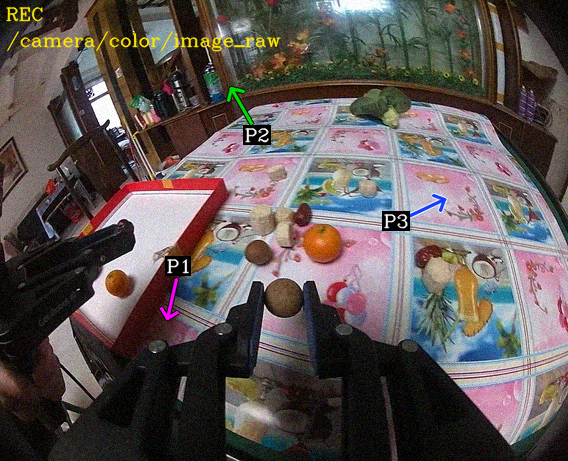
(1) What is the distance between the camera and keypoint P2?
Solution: Keypoint P2 appears at a camera distance of 1283 millimetres.
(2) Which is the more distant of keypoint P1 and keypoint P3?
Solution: In terms of distance to the camera, between keypoint P1 and keypoint P3 the larger belongs to keypoint P3.
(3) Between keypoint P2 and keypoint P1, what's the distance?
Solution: Going straight from keypoint P2 to keypoint P1 covers 1593 millimetres.
